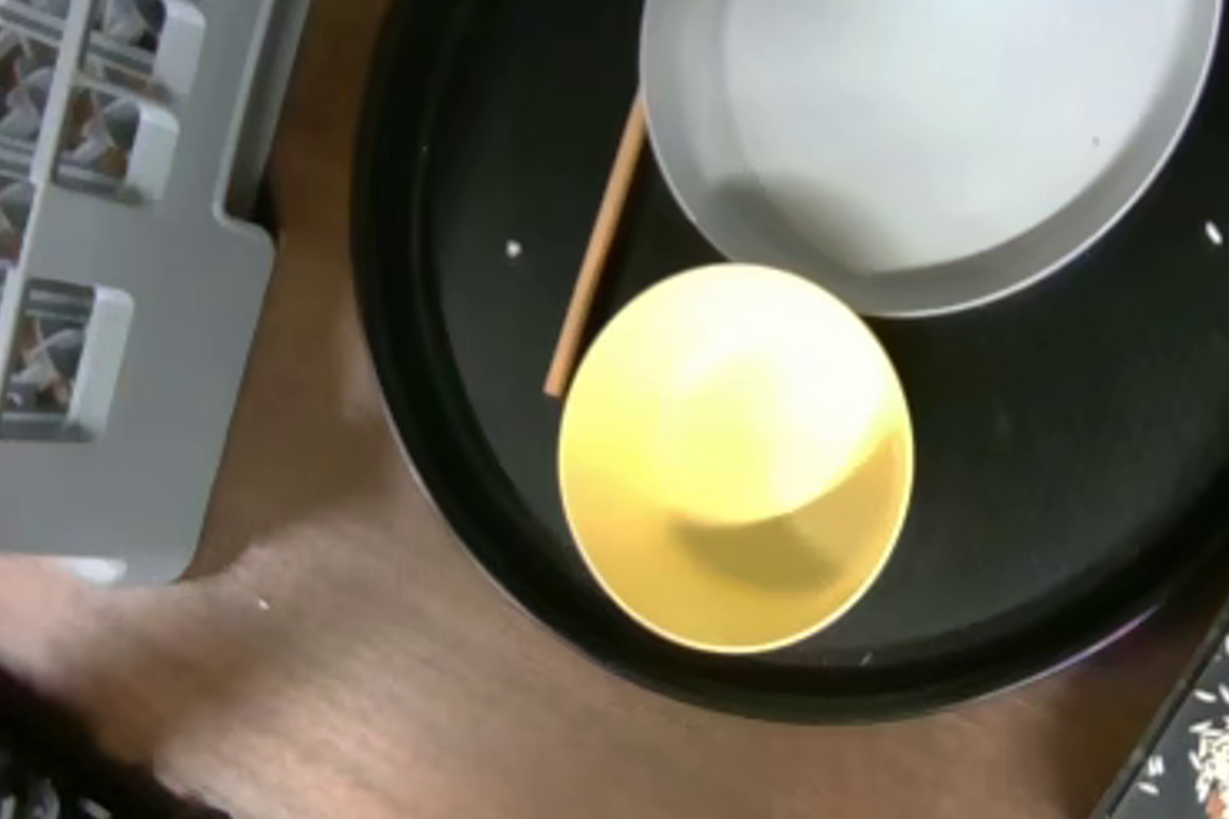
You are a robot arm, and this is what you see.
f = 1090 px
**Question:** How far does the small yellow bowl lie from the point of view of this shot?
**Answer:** Around 15 inches.

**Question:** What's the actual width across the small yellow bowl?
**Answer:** 5 inches or so.

